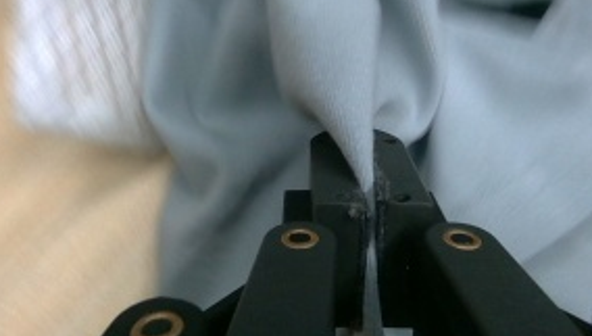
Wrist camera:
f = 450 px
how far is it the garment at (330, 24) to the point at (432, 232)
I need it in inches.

1.8

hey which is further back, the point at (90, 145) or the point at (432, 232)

point at (90, 145)

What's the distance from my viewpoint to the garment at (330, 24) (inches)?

3.5

